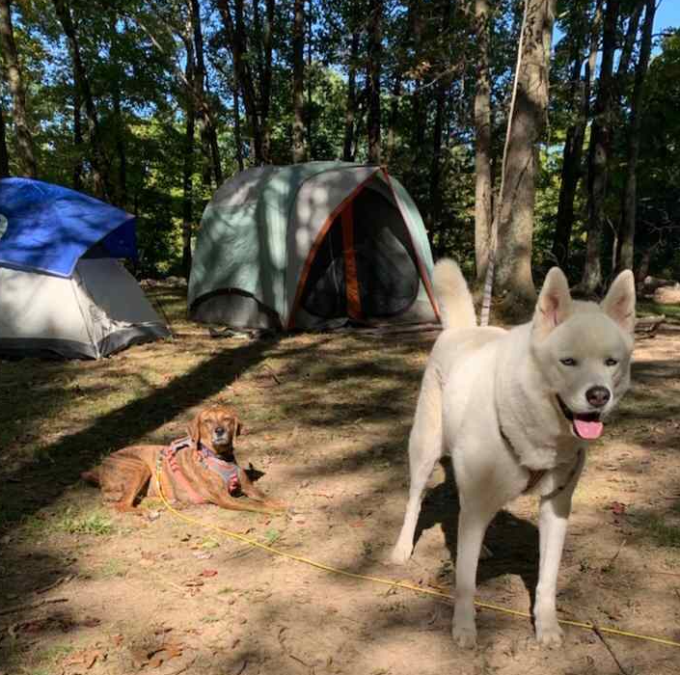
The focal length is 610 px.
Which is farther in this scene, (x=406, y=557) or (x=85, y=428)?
(x=85, y=428)

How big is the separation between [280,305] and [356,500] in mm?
6285

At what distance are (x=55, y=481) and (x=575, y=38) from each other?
19.2m

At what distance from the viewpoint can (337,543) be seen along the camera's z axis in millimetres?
3788

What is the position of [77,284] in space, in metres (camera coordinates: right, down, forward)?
(-3.66, -0.73, 8.32)

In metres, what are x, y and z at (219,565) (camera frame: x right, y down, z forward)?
(-0.71, 1.35, 3.48)

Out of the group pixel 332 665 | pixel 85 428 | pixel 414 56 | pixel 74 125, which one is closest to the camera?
pixel 332 665

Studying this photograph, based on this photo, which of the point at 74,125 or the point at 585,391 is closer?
the point at 585,391

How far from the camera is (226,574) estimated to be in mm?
3373

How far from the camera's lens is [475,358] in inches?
114

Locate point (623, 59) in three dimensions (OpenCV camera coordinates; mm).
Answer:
(7148, -7007, 16121)

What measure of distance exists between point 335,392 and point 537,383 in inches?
192

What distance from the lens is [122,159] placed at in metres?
25.1

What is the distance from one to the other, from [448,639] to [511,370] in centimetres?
132

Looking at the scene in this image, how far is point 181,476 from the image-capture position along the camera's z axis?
171 inches

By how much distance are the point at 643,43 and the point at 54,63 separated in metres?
20.0

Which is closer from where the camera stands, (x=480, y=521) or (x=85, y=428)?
(x=480, y=521)

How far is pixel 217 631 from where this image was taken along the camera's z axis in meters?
2.82

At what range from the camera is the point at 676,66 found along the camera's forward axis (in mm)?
18296

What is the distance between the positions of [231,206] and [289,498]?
25.1ft

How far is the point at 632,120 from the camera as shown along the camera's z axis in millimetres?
16112

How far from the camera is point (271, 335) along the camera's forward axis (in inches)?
405

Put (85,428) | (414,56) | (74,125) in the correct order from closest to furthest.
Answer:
(85,428), (414,56), (74,125)
